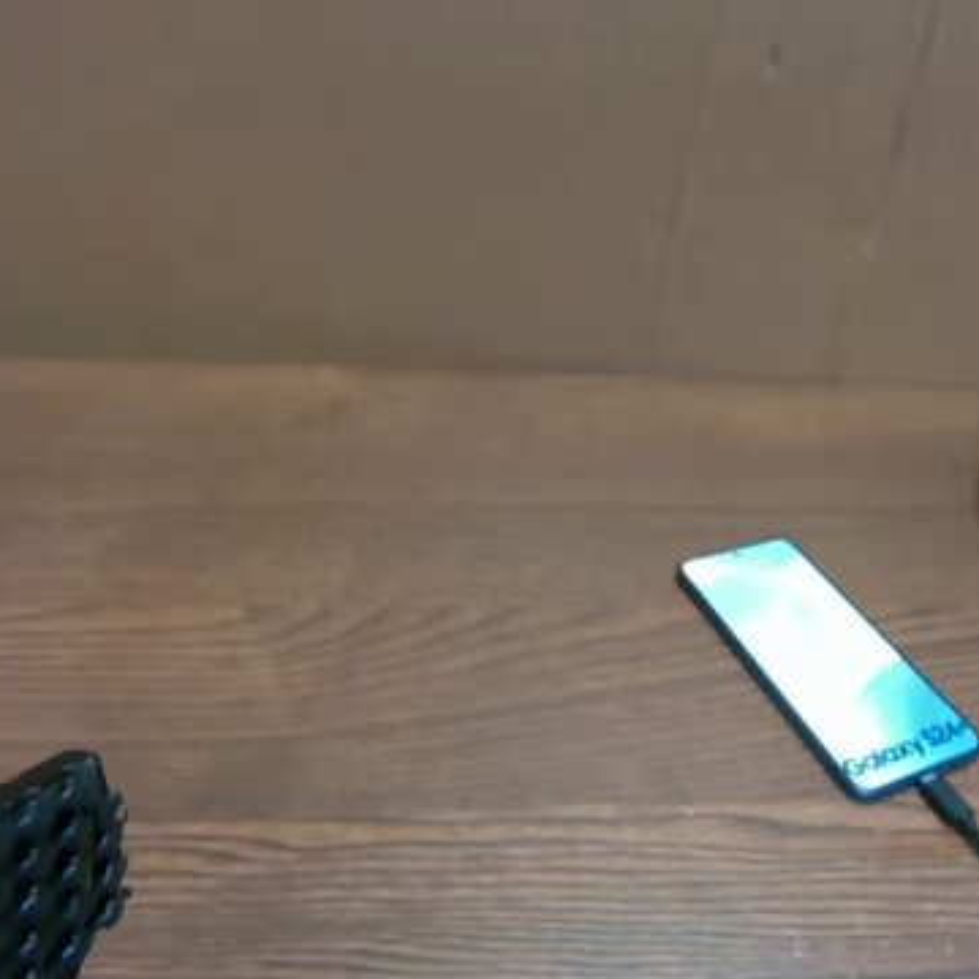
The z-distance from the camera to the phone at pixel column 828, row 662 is 0.430 m.
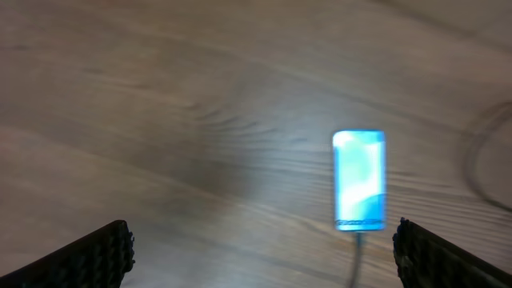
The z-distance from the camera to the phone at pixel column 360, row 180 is 0.406 m.
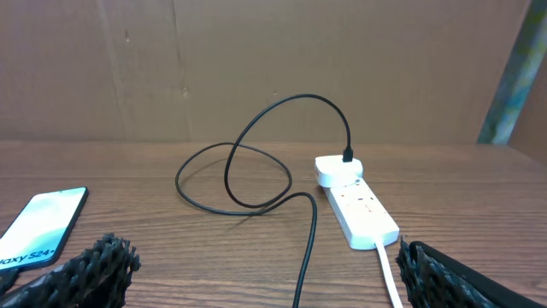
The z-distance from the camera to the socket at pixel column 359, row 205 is 0.379 m.
